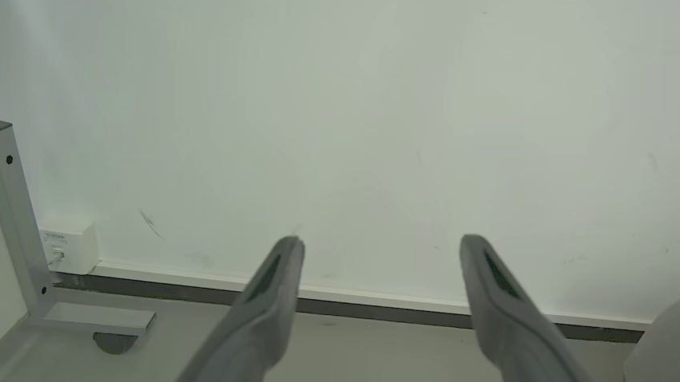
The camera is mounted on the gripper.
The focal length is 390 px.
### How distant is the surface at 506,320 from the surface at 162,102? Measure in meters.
Roughly 0.684 m.

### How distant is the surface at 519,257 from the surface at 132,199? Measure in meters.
Roughly 0.745 m.

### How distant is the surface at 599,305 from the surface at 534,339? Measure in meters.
Roughly 0.937 m.

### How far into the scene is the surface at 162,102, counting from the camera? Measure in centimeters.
Roughly 65.7 cm.

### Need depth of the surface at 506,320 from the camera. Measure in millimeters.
Roughly 75 mm.

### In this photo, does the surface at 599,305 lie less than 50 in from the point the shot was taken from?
Yes.

